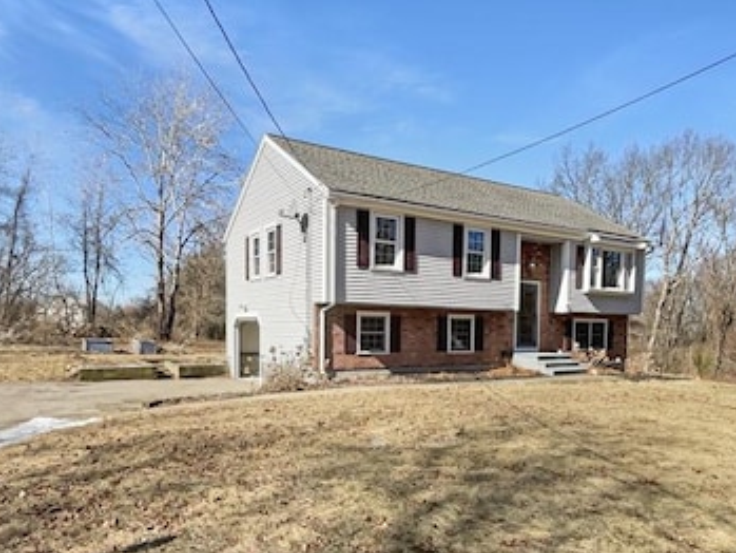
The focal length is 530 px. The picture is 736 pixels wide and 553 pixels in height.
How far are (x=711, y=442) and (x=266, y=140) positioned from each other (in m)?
13.9

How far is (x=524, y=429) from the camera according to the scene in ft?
23.3

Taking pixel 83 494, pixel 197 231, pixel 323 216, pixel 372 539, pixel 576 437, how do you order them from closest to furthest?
pixel 372 539
pixel 83 494
pixel 576 437
pixel 323 216
pixel 197 231

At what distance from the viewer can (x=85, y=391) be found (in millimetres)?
13781

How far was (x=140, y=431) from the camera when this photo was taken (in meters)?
7.17

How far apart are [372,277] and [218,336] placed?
22.7 metres

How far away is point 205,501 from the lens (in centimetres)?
425

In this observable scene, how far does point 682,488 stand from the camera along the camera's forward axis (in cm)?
462

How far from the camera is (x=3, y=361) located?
19693mm

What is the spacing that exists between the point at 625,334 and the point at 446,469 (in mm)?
16910

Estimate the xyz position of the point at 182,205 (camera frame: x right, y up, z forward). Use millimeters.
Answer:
(-9610, 3339, 29305)

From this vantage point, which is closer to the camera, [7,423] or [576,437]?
[576,437]

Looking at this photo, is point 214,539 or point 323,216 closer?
point 214,539

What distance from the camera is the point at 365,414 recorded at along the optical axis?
8.20 meters

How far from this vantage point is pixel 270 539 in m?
3.50

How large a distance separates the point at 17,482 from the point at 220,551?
2.78 meters

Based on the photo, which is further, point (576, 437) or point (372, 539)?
point (576, 437)

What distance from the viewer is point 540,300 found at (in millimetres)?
17753

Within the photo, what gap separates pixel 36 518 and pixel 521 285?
15.6 m

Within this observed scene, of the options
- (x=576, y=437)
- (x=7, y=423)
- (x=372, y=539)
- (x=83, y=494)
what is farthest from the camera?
(x=7, y=423)

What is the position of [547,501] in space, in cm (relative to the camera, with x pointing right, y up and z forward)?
(154, -193, 422)

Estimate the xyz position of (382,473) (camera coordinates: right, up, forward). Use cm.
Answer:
(15, -195, 496)

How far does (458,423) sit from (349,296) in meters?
6.45
